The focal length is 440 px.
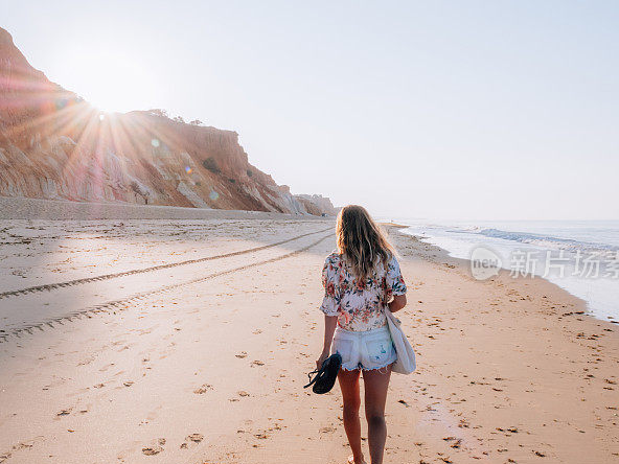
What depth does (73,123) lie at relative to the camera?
4812cm

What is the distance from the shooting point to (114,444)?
10.8 ft

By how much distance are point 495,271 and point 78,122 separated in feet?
159

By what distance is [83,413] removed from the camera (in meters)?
3.73

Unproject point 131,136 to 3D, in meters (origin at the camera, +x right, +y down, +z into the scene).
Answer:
(-25.84, -13.72, 62.96)

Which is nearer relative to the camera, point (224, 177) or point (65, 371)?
point (65, 371)

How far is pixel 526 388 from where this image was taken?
502 centimetres

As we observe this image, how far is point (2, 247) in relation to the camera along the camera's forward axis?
12.4 m

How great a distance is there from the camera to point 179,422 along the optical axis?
3.74m

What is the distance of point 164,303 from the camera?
797 centimetres

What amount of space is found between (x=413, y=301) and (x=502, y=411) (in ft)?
18.1

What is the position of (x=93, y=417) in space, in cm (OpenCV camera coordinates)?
(-192, 165, 368)

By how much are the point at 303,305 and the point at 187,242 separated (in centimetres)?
1138

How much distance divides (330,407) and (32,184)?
39.4 meters

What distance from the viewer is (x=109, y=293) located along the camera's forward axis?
8319 mm

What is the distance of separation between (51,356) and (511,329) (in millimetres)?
7175

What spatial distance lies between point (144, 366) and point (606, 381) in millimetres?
5547

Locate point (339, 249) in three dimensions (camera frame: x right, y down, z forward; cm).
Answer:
(20, 13, 309)

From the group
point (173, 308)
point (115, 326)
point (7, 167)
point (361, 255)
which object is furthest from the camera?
point (7, 167)

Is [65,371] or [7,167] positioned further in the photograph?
[7,167]

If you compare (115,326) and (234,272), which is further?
(234,272)

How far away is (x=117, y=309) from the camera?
7.23 metres

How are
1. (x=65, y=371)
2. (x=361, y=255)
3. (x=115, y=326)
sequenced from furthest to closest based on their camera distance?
(x=115, y=326), (x=65, y=371), (x=361, y=255)
